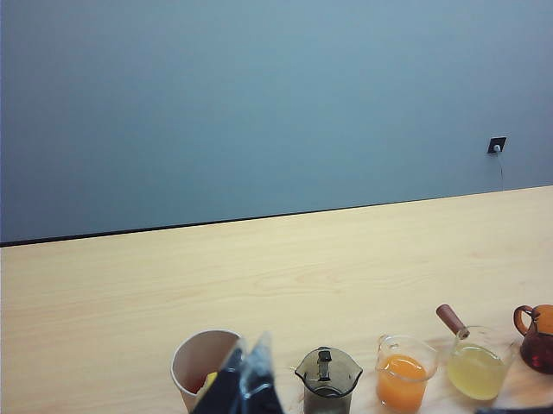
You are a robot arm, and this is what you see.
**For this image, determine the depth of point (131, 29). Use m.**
1.41 m

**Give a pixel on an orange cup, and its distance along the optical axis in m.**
(406, 372), 0.43 m

